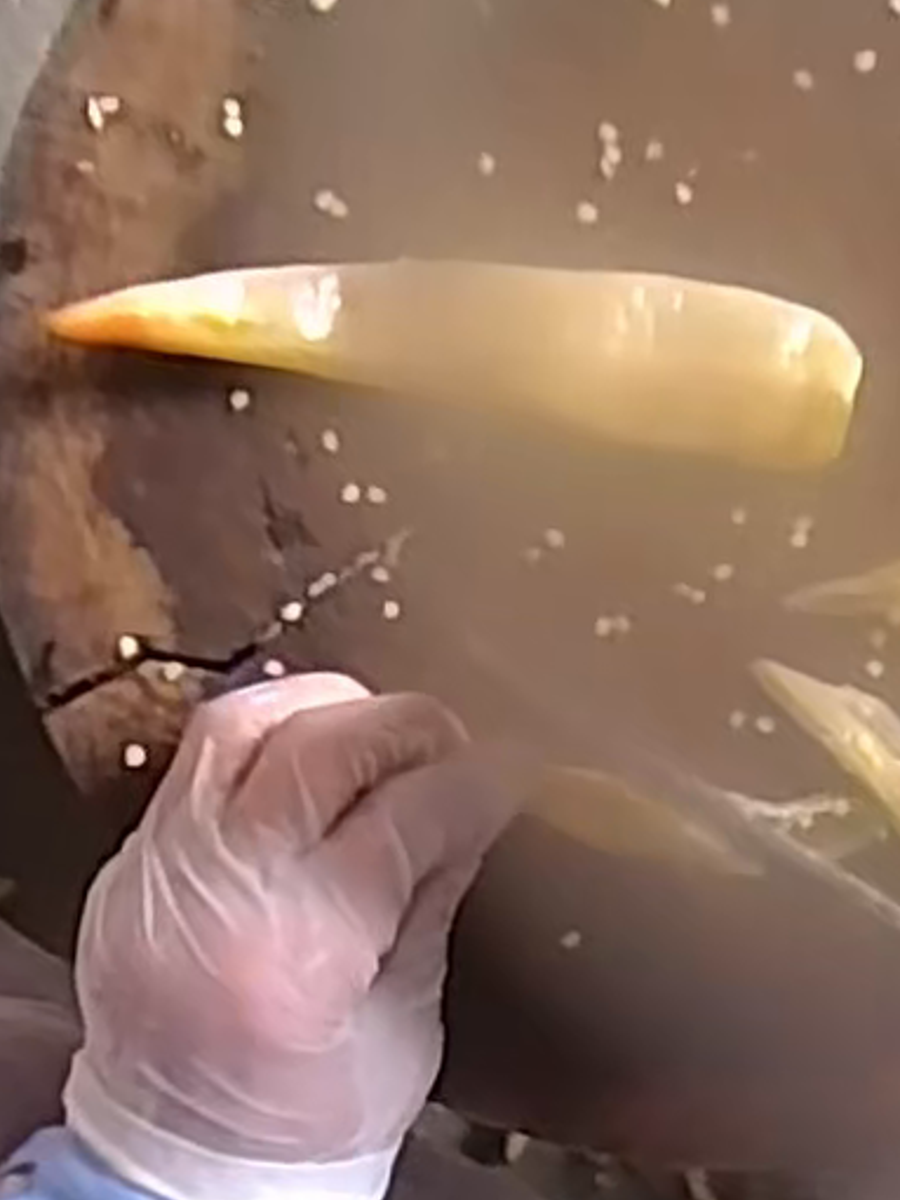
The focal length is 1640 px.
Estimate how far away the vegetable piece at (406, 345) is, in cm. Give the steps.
Endpoints: (68, 304), (844, 447)
Actual span: about 17.6 cm
Apparent span = sqrt((844 - 68)^2 + (447 - 304)^2) = 789 px
Distance = focal length * actual span / apparent span = 1640 * 17.6 / 789 = 36.6 cm
